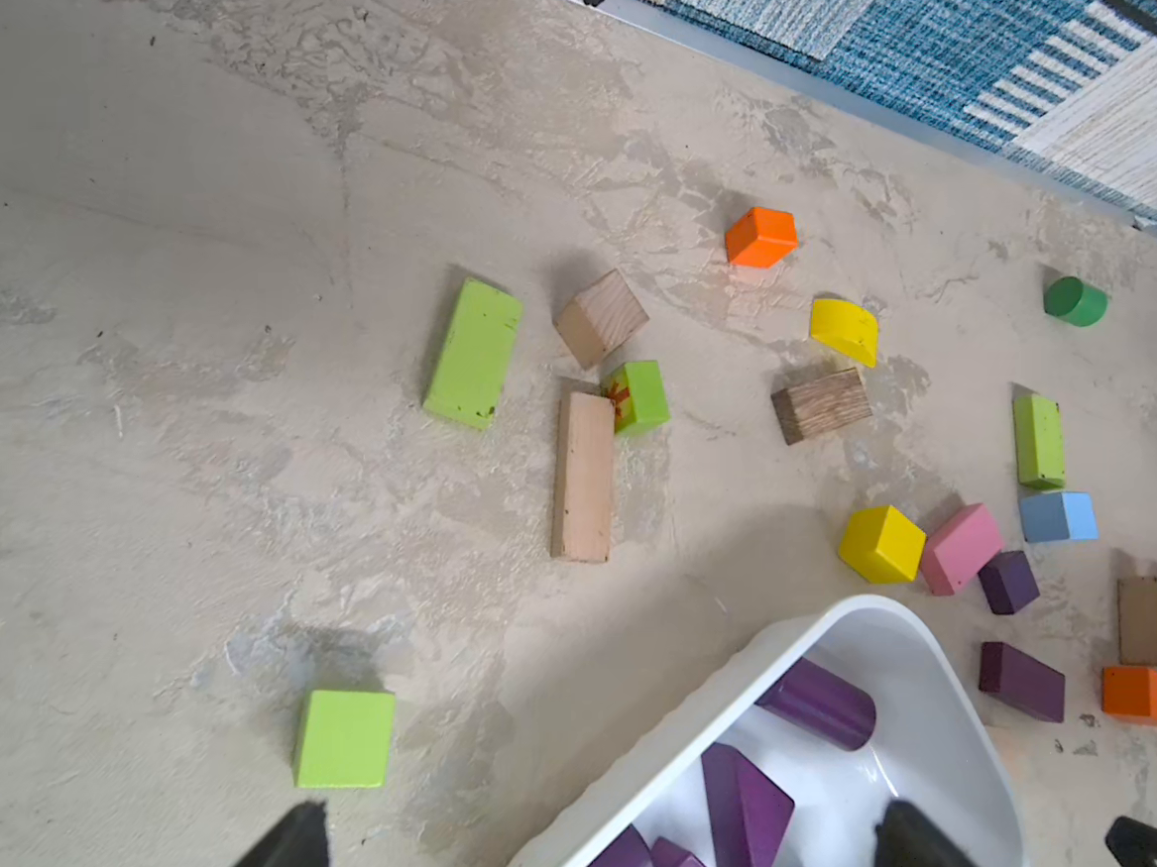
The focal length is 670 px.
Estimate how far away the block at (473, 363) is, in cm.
30.1
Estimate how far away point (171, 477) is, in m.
0.251
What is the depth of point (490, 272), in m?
0.324
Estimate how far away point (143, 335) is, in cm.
25.7
